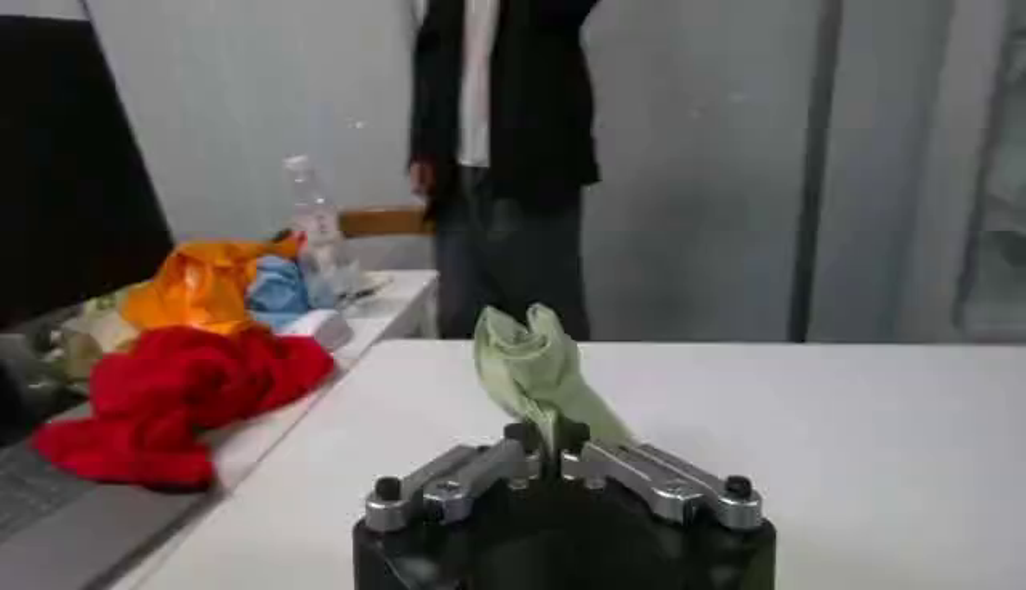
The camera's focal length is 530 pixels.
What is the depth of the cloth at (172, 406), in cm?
47.7
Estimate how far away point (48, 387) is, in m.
0.644
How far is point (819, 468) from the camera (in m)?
0.402
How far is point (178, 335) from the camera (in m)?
0.532
